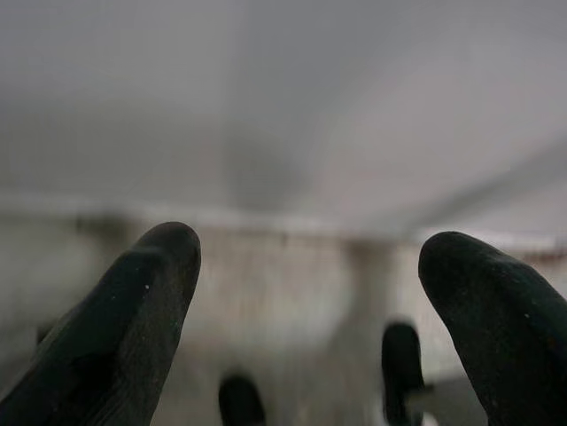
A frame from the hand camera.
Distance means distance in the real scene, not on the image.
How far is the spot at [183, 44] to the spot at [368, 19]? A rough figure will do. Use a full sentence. The distance from the spot at [183, 44] to the spot at [368, 19] is 10 cm.
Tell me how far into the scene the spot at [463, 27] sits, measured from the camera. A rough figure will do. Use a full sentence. Relative to the camera, the spot at [463, 27] sits at a depth of 18 cm.
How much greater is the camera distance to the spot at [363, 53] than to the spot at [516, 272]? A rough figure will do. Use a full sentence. The spot at [363, 53] sits deeper in the scene than the spot at [516, 272], by 13 cm.
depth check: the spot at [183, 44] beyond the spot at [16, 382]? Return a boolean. true
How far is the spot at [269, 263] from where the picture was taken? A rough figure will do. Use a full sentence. From the viewpoint of this photo, the spot at [269, 263] is 67 cm away.
